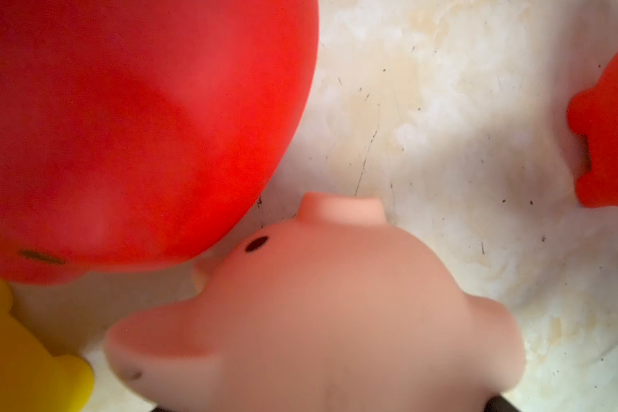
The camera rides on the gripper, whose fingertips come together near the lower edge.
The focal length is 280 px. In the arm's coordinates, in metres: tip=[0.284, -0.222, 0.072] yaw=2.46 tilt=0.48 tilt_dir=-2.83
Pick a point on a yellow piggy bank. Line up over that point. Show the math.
Yellow piggy bank: pixel (5, 394)
Spot straight below the gripper: (299, 332)
Offset right in the picture ≈ -0.096 m
Offset up in the picture ≈ 0.011 m, after correcting for the viewing angle (in raw pixels, the point is below the landing spot)
Picture right, in the arm's axes = (cos(yaw), sin(yaw)) = (cos(2.46), sin(2.46)) = (-0.777, 0.630)
Picture up, in the arm's axes = (-sin(yaw), cos(yaw)) = (-0.630, -0.777)
Move = offset right * picture right + offset up * picture up = -0.096 * (-0.777, 0.630) + 0.011 * (-0.630, -0.777) = (0.068, -0.069) m
New position = tip + move = (0.284, -0.222) + (0.068, -0.069) = (0.352, -0.291) m
Length of the move = sqrt(0.068^2 + (-0.069)^2) = 0.097 m
Lined up already (within 0.02 m)? 0.097 >= 0.02, so no
